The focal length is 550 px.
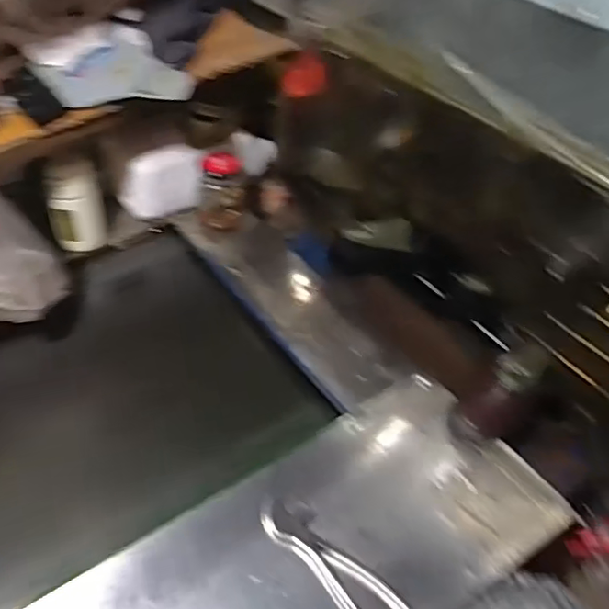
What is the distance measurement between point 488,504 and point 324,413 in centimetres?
22.5

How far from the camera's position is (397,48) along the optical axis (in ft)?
2.40

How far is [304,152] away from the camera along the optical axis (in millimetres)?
981

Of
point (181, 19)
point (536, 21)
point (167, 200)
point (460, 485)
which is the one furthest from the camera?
point (167, 200)

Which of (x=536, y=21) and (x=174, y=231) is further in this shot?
(x=174, y=231)

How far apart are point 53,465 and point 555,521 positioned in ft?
2.13

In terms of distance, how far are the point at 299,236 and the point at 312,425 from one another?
1.404ft

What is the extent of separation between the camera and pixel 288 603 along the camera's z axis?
58.4cm

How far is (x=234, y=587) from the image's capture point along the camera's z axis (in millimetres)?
576

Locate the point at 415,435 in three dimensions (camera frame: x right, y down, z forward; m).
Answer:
(0.127, 0.163, 0.733)

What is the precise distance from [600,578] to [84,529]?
888mm

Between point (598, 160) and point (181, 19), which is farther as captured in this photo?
point (181, 19)

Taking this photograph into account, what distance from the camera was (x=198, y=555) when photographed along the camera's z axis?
578 millimetres

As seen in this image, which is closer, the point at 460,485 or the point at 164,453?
the point at 460,485

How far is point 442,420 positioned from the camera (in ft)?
2.50

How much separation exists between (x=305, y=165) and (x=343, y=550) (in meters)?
0.63

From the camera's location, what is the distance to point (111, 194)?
3.109 feet

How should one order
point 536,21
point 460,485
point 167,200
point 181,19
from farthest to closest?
1. point 167,200
2. point 181,19
3. point 460,485
4. point 536,21

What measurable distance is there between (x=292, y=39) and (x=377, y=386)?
52.0cm

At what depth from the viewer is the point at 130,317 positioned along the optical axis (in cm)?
87.2

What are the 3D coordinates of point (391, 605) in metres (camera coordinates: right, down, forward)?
(0.079, 0.307, 0.595)

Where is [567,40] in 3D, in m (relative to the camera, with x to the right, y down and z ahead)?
(0.240, -0.255, 0.582)

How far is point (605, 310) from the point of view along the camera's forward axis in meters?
1.00
